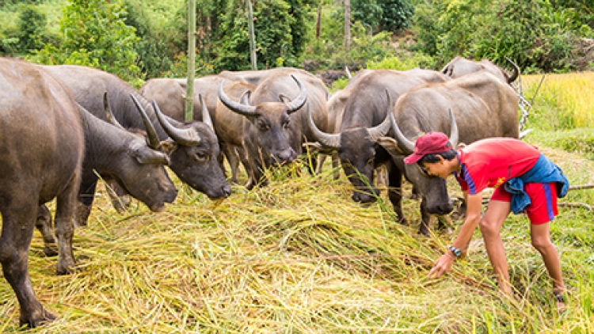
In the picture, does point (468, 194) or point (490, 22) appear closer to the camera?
point (468, 194)

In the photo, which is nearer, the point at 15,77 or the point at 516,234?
the point at 15,77

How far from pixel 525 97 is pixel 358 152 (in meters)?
9.30

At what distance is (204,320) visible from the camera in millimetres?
3312

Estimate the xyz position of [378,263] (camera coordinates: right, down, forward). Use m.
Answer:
(0.65, 0.78, 4.18)

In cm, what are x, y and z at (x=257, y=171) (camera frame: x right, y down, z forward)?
(-50, 5, 648)

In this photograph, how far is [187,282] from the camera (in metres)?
3.71

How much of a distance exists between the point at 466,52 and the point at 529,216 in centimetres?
1606

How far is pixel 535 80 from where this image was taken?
14.4 meters

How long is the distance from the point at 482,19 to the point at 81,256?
19.1m

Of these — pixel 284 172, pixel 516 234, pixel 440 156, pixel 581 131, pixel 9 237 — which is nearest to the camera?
pixel 9 237

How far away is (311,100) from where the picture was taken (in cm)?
764

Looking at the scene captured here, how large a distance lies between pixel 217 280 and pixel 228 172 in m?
5.21

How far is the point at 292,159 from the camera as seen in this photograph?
5898 millimetres

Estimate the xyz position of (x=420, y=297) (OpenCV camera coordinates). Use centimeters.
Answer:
(87, 92, 364)

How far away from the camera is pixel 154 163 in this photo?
15.1ft

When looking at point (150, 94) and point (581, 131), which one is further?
point (581, 131)

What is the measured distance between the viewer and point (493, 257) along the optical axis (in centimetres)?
373

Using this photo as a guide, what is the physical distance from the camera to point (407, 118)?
556 cm

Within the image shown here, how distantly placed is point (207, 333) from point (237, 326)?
190mm

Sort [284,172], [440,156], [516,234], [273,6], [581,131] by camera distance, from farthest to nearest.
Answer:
1. [273,6]
2. [581,131]
3. [284,172]
4. [516,234]
5. [440,156]

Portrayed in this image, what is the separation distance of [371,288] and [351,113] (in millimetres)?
2927

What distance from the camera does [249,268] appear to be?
3.85 m
